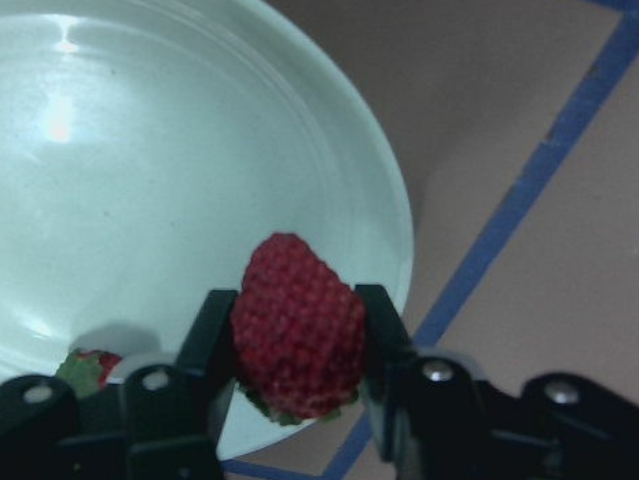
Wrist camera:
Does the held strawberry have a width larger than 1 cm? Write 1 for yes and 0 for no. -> 1
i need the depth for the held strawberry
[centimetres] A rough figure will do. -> 12 cm.
